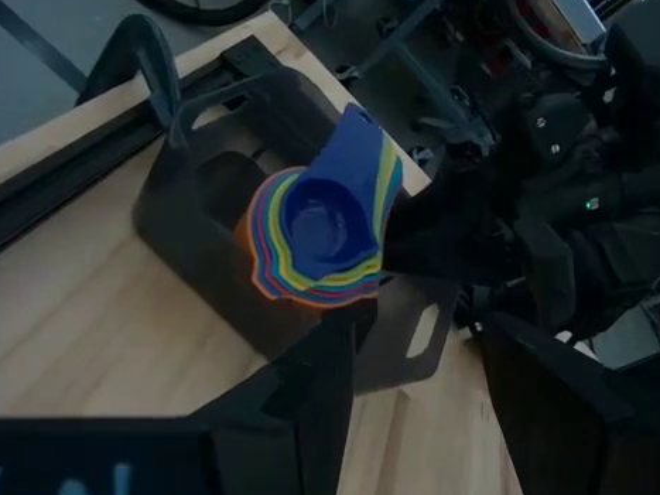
Estimate the real-world distance between point (321, 207) and the measuring cups at (315, 239). Answer: around 1.9 centimetres
Please report the distance between the lens and the measuring cups at (315, 239). Answer: around 25.8 centimetres
camera to point (202, 313) distance pls Answer: around 27.9 centimetres
Now find how far point (290, 89) is from point (202, 313). Answer: around 20.9 centimetres
Okay, point (140, 351) versus point (413, 126): which one's closer to the camera? Answer: point (140, 351)
Tell me how far into the scene point (404, 122) sits, measured from the camera. Answer: around 237.3 centimetres
In this image, is point (125, 77) over 14 centimetres away from the camera? Answer: yes
